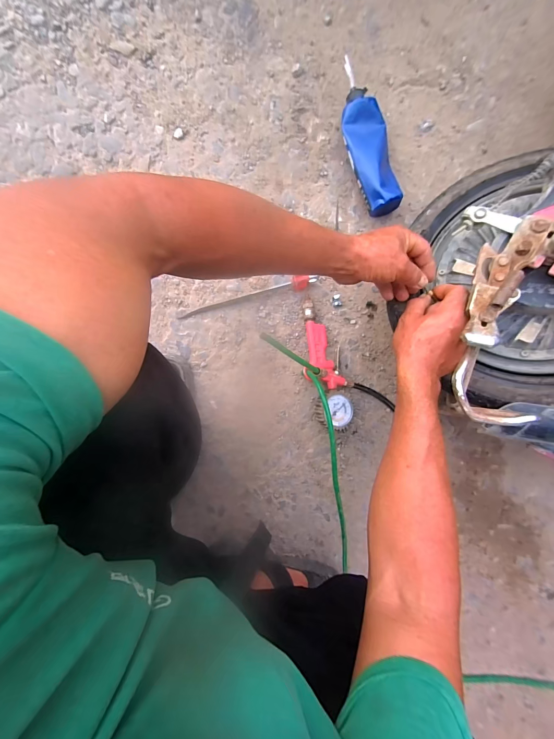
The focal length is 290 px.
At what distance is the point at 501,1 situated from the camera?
0.499m

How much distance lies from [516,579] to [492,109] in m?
0.879

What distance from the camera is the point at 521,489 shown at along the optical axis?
22.45 inches

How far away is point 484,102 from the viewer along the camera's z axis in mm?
515

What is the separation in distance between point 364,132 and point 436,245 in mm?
234

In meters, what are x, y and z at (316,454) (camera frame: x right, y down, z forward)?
(0.079, 0.169, 0.577)

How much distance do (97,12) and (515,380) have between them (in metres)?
0.949

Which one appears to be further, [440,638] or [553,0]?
[553,0]

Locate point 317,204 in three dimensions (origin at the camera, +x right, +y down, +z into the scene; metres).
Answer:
(0.075, -0.307, 0.542)

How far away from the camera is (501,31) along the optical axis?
1.647 feet

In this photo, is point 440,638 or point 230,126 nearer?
point 440,638

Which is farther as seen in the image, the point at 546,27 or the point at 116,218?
the point at 546,27

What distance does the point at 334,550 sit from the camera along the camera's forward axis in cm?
59.1

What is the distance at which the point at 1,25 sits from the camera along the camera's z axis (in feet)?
1.816

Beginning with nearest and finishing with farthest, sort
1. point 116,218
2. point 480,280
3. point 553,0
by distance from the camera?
point 116,218, point 480,280, point 553,0

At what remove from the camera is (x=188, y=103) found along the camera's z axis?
54.5 cm

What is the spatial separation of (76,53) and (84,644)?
0.875 m

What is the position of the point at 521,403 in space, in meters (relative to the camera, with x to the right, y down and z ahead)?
(0.297, 0.041, 0.354)

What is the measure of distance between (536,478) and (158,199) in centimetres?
76.4

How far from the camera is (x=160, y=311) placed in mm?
572

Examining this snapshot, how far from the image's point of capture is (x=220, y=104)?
21.24 inches

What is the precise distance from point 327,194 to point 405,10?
1.092ft

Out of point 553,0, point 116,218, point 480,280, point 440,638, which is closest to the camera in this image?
point 116,218
